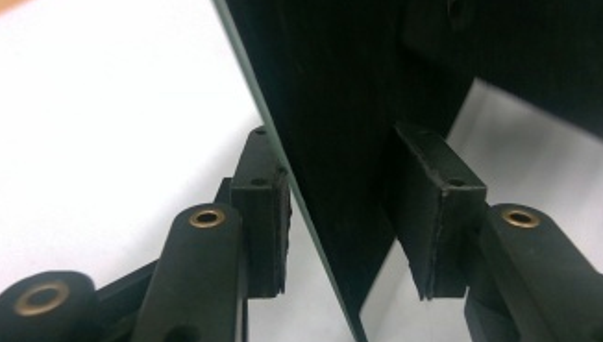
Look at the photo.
the spot at pixel (470, 222) distance from the panel seen at (330, 91) (centimeters): 3.8
viewer distance to the panel seen at (330, 91) (centimeters): 8.3
less depth (the spot at pixel (36, 193) vs the spot at pixel (583, 115)): spot at pixel (583, 115)
the spot at pixel (350, 63)-the spot at pixel (568, 161) closer to camera: spot at pixel (350, 63)
